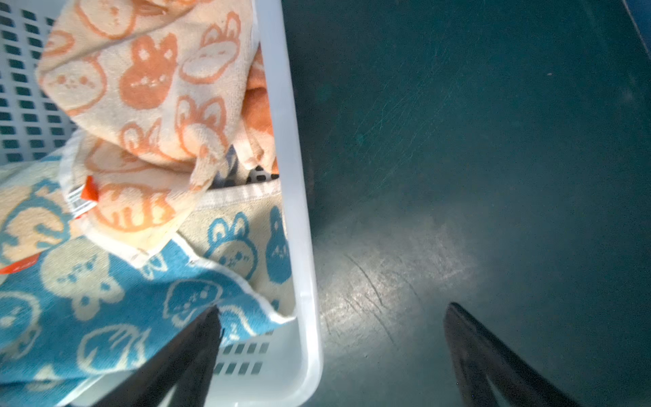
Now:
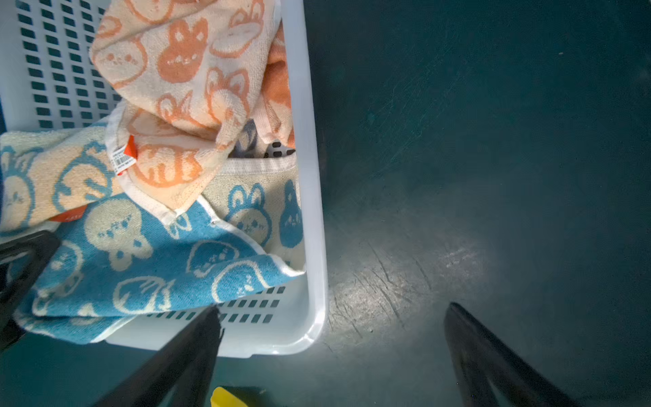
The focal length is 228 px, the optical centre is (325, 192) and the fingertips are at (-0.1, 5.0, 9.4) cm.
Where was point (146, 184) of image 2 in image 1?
[111, 228]
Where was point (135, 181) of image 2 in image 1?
[97, 226]
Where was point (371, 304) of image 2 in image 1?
[365, 329]
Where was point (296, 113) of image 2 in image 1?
[278, 144]
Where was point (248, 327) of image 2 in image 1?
[235, 380]
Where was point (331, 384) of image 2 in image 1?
out of view
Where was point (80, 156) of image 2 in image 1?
[28, 198]
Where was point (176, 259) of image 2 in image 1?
[152, 301]
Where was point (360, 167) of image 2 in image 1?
[350, 189]
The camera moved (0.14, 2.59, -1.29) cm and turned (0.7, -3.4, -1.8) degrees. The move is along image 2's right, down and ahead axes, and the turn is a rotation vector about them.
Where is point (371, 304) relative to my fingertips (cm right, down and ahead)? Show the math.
In image 1: (365, 329)
Lens distortion: small
With the camera's turn undone = (365, 329) rotated by (-0.7, 3.4, 1.8) degrees = (375, 336)
Shift in y = 336 - 304 = 32 px
Pixels from centre = 336 - 192 = 144 px
Depth = (focal length · move down - pixels from centre · move ahead) / shift = (228 · 2.59 - 144 · (-1.29)) / 32 = (590.52 - (-185.76)) / 32 = 776.28 / 32 = 24.3 cm
Right of the camera ≈ 4.9 cm
Down from the camera ≈ 11.2 cm
From the fingertips = (right, down, depth) - fingertips = (4.9, 11.2, 24.3) - (-0.1, 5.0, 9.4) = (5.0, 6.2, 14.9) cm
Between the fingers? no
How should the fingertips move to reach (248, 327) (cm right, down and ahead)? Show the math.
In image 1: (235, 380)
Lens distortion: small
With the camera's turn undone = (235, 380) rotated by (-0.7, 3.4, 1.8) degrees = (244, 378)
Shift in y = 378 - 327 = 51 px
Pixels from centre = 378 - 192 = 186 px
Depth = (focal length · move down - pixels from centre · move ahead) / shift = (228 · 2.59 - 186 · (-1.29)) / 51 = (590.52 - (-239.94)) / 51 = 830.46 / 51 = 16.3 cm
Right of the camera ≈ -5.5 cm
Down from the camera ≈ 9.0 cm
From the fingertips = (right, down, depth) - fingertips = (-5.5, 9.0, 16.3) - (-0.1, 5.0, 9.4) = (-5.4, 4.0, 6.9) cm
Between the fingers? no
